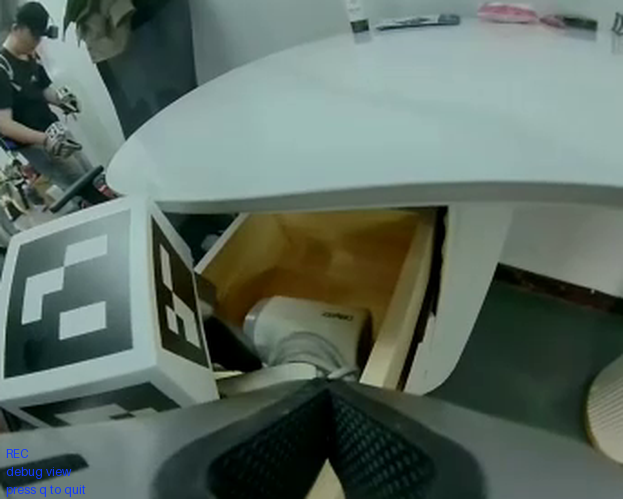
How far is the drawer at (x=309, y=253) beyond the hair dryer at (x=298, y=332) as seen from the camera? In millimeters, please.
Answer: about 144 mm
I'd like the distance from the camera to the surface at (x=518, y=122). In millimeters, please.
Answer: about 93 mm
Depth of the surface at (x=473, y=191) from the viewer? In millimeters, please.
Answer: about 78 mm
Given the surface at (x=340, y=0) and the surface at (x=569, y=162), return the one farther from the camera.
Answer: the surface at (x=340, y=0)
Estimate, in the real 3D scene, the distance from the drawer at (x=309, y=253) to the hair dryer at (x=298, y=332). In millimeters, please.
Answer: about 159 mm
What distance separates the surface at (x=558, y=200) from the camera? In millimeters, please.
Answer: about 69 mm
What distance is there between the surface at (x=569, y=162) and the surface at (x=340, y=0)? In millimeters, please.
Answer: about 660 mm
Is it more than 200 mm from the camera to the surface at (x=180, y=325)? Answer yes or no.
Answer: no
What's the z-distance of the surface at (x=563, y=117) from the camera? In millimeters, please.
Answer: about 88 mm
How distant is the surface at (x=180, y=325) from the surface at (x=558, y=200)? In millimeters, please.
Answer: about 139 mm
